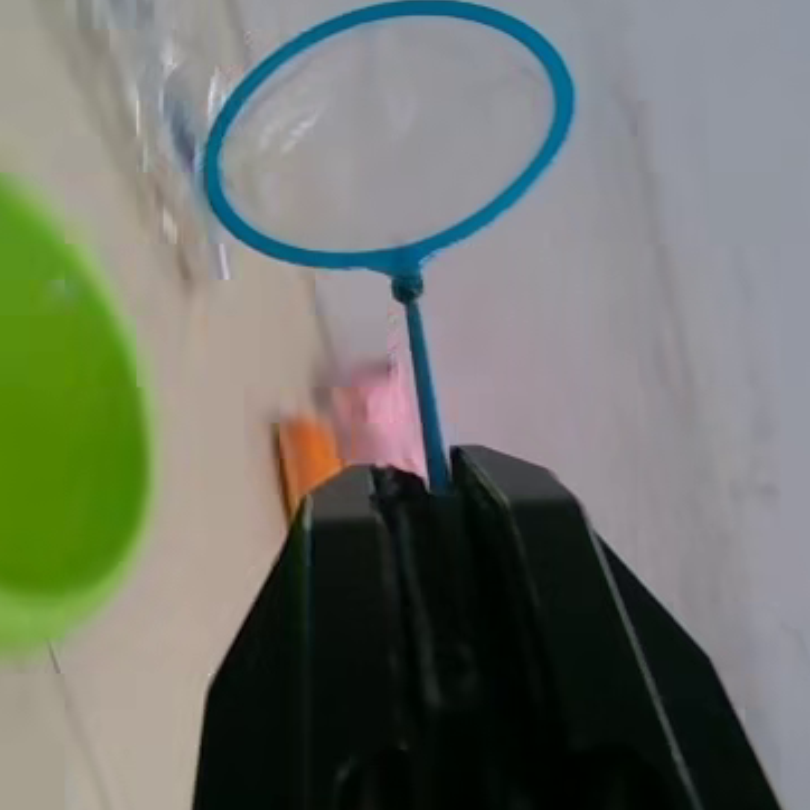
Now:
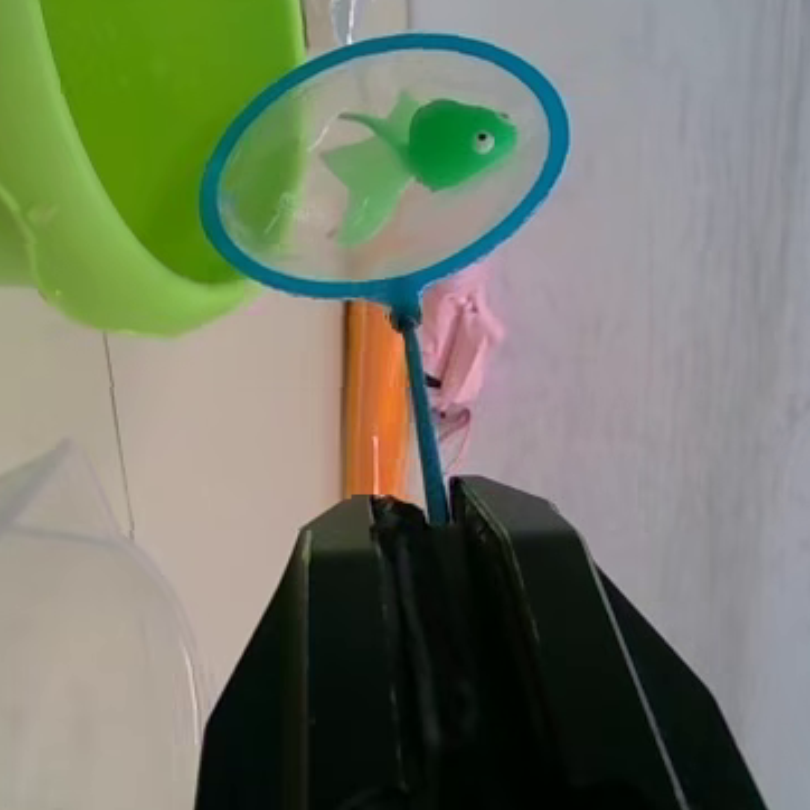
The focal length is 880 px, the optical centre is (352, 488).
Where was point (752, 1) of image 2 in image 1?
[600, 194]
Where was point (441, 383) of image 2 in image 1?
hidden
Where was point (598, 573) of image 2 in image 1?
on the gripper
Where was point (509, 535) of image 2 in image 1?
on the gripper
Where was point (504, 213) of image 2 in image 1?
moved
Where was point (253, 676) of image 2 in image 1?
on the gripper
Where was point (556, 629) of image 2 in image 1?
on the gripper
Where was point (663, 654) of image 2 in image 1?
on the gripper
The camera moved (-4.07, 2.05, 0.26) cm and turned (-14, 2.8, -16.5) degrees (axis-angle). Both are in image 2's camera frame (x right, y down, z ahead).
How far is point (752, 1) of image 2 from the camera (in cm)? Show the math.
In image 1: (600, 194)
Lens distortion: too large to triangulate
Depth by eye ≈ 57.4 cm
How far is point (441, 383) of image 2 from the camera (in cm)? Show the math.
In image 1: hidden, so can't triangulate
Depth by eye ≈ 63.4 cm
